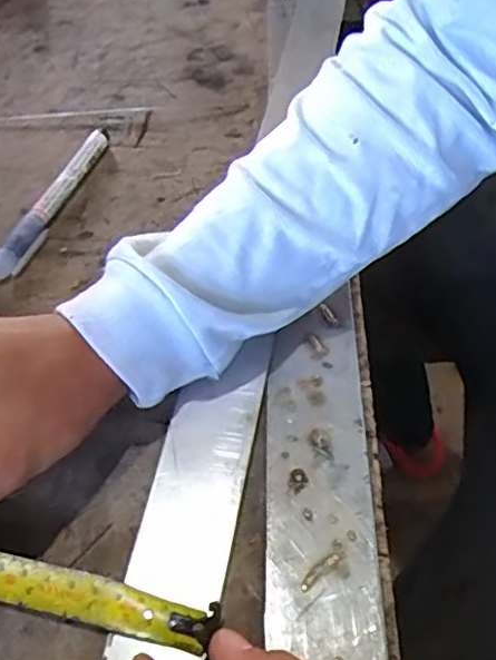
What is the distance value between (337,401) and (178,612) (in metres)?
0.127

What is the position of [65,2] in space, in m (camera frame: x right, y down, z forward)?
(-0.157, -0.281, 0.603)

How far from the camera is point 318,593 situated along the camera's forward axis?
25.9 centimetres

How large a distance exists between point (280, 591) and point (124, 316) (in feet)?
0.428

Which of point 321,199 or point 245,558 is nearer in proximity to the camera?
point 245,558

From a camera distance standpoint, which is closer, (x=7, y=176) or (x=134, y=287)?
(x=134, y=287)

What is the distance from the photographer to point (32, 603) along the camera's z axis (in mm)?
256

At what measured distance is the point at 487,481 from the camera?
0.425m

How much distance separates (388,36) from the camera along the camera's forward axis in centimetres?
31.3

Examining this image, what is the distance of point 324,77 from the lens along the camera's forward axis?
0.332m

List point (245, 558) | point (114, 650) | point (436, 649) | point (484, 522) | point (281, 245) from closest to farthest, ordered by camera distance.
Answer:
point (114, 650) → point (245, 558) → point (281, 245) → point (436, 649) → point (484, 522)

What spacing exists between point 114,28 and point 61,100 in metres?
0.108

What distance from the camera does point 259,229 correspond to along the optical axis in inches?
11.75

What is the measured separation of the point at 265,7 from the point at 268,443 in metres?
0.439

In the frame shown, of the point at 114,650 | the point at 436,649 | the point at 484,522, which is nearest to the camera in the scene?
the point at 114,650

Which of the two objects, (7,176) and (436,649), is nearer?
(436,649)

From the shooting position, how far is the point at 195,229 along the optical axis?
0.301 metres

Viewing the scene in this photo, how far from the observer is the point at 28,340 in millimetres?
267

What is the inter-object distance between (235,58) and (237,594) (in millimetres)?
425

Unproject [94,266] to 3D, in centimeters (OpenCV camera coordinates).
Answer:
(-8.7, -3.5, 38.4)

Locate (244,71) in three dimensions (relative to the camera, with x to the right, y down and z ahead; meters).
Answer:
(-0.002, -0.198, 0.527)

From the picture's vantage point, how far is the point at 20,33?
0.554 meters

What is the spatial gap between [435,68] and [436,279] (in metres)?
0.254
